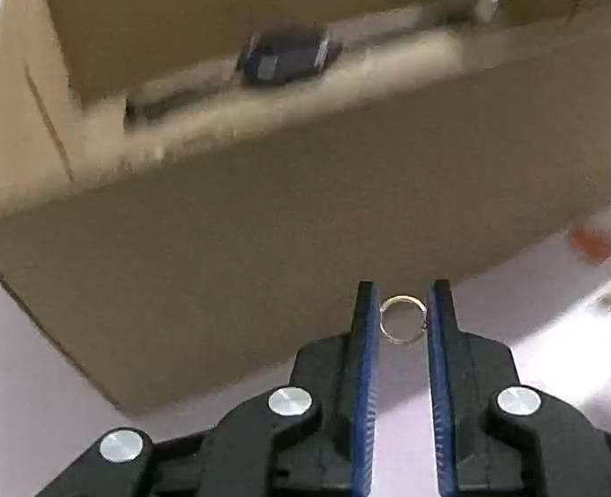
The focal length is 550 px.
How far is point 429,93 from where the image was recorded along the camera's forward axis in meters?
0.12

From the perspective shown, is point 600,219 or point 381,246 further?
point 600,219

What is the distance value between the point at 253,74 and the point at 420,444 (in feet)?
0.70

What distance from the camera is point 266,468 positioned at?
7.1 cm

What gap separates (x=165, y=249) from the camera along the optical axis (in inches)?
5.20

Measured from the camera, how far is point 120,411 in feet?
0.62

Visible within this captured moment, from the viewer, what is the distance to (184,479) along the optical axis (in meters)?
0.07

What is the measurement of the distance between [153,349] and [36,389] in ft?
0.25

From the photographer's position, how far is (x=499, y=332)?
19.4 centimetres

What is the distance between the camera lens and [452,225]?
6.91 inches

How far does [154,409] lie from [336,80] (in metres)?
0.20

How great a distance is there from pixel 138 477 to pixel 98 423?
0.445ft

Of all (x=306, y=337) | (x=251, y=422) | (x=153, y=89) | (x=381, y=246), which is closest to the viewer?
(x=251, y=422)

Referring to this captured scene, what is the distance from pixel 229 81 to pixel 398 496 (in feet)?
0.76

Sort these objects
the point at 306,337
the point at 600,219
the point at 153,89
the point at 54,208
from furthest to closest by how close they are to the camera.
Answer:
the point at 153,89
the point at 600,219
the point at 306,337
the point at 54,208

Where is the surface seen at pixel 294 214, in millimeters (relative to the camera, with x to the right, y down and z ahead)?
(-3, -9, 140)

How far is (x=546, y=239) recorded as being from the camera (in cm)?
21.8

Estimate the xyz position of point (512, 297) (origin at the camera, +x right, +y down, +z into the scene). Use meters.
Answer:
(0.080, 0.021, 0.203)

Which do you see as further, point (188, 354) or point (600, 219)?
point (600, 219)

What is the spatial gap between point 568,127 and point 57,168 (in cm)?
19.1

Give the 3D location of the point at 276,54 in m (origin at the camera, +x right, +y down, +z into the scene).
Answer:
(-0.018, -0.108, 0.294)

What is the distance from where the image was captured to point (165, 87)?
0.31m

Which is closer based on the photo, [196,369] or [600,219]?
[196,369]
